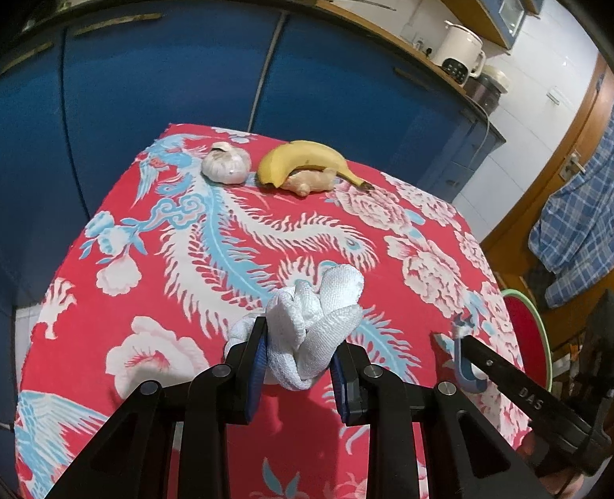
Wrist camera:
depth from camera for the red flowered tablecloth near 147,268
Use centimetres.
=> Roughly 15.9 centimetres
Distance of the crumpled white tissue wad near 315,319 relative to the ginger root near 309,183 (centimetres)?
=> Roughly 20.6 centimetres
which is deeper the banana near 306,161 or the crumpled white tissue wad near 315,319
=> The banana
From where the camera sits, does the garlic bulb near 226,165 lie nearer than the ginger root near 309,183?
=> Yes
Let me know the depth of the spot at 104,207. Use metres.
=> Roughly 0.178 metres
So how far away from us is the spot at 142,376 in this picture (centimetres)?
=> Roughly 11.0 centimetres
